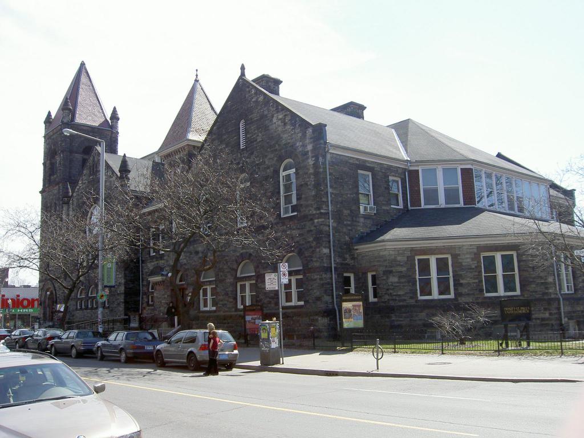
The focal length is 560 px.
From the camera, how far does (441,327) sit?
76.8 feet

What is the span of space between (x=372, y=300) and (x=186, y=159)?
51.3ft

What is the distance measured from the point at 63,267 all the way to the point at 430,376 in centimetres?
2639

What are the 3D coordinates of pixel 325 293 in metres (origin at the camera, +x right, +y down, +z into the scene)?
(1.56, 3.46, 25.62)

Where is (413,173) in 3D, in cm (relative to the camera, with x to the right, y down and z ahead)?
(672, -253, 3067)

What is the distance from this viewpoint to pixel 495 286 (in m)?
25.7

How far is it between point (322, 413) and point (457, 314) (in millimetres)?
16630

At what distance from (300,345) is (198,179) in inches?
346

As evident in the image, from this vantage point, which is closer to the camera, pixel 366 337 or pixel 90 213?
pixel 366 337

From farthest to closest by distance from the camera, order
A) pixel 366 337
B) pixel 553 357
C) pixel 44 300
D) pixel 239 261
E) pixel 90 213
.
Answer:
pixel 44 300 → pixel 90 213 → pixel 239 261 → pixel 366 337 → pixel 553 357

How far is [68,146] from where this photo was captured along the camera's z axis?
2197 inches

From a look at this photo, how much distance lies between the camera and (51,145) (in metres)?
57.9

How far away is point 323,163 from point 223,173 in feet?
16.0

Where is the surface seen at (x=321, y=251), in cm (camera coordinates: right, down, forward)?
(137, 150, 2588)

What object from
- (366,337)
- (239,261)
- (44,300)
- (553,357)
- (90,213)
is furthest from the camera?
(44,300)

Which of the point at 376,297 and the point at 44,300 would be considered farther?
the point at 44,300

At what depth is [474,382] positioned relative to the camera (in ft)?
44.7

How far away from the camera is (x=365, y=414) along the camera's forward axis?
31.2 ft

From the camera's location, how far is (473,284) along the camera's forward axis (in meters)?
25.4

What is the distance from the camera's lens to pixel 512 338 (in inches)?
776

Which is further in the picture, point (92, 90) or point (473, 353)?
point (92, 90)

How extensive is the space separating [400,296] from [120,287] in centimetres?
2496

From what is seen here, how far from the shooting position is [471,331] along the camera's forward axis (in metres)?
24.5
